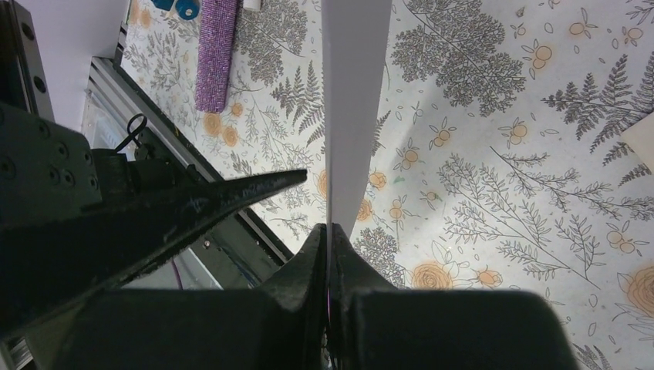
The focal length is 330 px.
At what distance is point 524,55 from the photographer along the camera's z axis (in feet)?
0.86

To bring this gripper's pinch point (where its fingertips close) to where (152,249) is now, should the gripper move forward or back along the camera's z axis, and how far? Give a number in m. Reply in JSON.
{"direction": "back", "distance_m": 0.066}

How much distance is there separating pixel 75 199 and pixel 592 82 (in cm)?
31.8

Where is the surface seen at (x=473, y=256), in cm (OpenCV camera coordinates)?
(13.3, 6.3, 30.9)

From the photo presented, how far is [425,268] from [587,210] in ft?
0.48

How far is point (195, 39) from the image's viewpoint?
0.47 metres

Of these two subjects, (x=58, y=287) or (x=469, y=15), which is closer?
(x=58, y=287)

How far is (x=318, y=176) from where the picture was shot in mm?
391

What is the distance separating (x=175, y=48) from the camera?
496 millimetres

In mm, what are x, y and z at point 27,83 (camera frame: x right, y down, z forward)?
(-105, -36, 114)

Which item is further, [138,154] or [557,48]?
[138,154]

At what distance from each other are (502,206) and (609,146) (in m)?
0.09

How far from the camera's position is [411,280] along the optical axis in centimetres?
34.7

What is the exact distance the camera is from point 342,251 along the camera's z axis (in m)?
0.10

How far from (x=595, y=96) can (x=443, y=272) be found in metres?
0.19

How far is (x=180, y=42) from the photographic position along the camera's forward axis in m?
0.49

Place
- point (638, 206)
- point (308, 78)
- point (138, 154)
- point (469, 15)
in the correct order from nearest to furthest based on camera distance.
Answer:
point (638, 206) < point (469, 15) < point (308, 78) < point (138, 154)

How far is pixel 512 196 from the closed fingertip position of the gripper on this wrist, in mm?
206

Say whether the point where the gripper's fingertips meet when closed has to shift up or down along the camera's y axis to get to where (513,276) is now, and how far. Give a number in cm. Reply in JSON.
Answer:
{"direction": "down", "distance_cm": 5.9}

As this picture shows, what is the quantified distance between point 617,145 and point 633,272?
0.10 m

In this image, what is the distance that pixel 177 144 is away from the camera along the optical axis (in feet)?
1.74

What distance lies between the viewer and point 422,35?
0.989 feet

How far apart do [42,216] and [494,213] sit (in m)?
0.30

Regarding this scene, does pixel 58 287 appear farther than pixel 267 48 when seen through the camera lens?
No

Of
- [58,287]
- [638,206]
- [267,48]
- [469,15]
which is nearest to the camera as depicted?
[58,287]

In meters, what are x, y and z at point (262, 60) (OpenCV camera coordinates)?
(-0.083, -0.157, 0.407)

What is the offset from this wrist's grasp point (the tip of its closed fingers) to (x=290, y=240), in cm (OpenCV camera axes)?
(-5.1, 4.9, 28.3)
